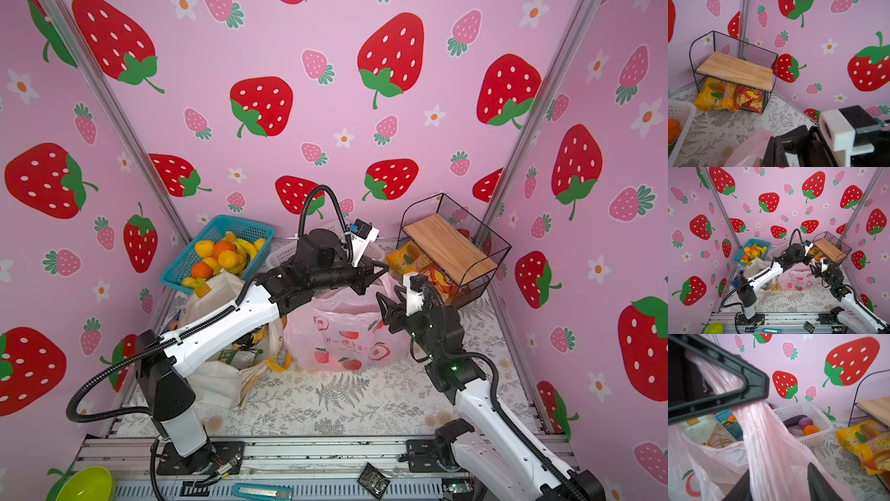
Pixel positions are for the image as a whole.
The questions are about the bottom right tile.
need to line the fingers up with the orange vegetable seen at <811, 430>, which way, left or right?
[A] right
[B] left
[A] right

How far to go forward till I'm level with the orange vegetable seen at <811, 430>?
[A] 5.3 inches
[B] 10.9 inches
[B] 10.9 inches

How far forward along the gripper's pointing direction does the purple onion seen at <805, 422> sit relative to the gripper's fingertips?
[A] 4.1 inches
[B] 7.4 inches
[C] 13.1 inches
[D] 2.3 inches
[C] 13.1 inches

Distance between end-effector fingertips and the dark purple vegetable seen at <794, 420>?
[A] 17.2 inches
[B] 3.9 inches
[C] 8.2 inches
[A] 17.2 inches

Test item: indicate whether the white basket seen at <816, 415> is located left or right of the gripper.
[A] left
[B] right
[B] right

how far forward along the approach axis is the white basket seen at <816, 415> relative to the finger tips
[A] 27.9 inches
[B] 6.6 inches
[C] 13.6 inches
[C] 13.6 inches

Say whether the arm needs to shift left or right to align with the purple onion seen at <805, 422>.
[A] left
[B] right
[B] right

